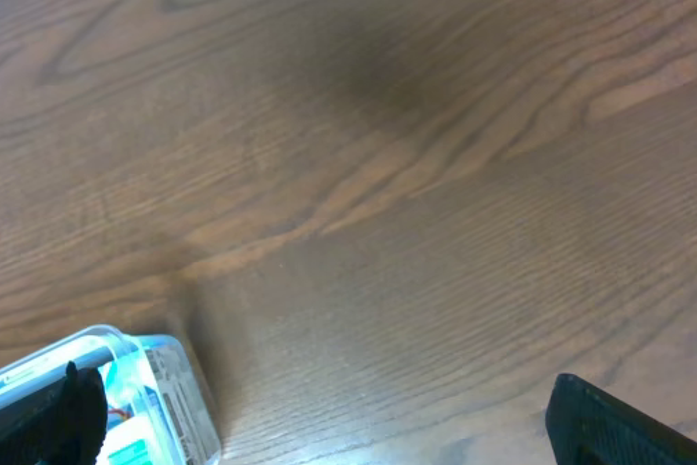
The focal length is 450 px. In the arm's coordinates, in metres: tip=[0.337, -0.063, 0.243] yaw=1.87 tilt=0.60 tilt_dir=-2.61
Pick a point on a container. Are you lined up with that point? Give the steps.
Container: pixel (159, 451)
Where the gripper would land, going straight down: (380, 341)
Gap right in the picture ≈ -0.142 m
Gap up in the picture ≈ -0.069 m
Picture right, in the arm's axes = (cos(yaw), sin(yaw)) = (cos(1.87), sin(1.87)) = (-0.295, 0.956)
Picture up, in the arm's axes = (-sin(yaw), cos(yaw)) = (-0.956, -0.295)
Move = gap right × picture right + gap up × picture up = -0.142 × (-0.295, 0.956) + (-0.069) × (-0.956, -0.295) = (0.108, -0.115) m
Goal = tip + move = (0.337, -0.063) + (0.108, -0.115) = (0.445, -0.178) m
Distance to move = √(0.108² + (-0.115)²) = 0.158 m
Lined up (within 0.02 m)? 0.158 ≥ 0.02, so no
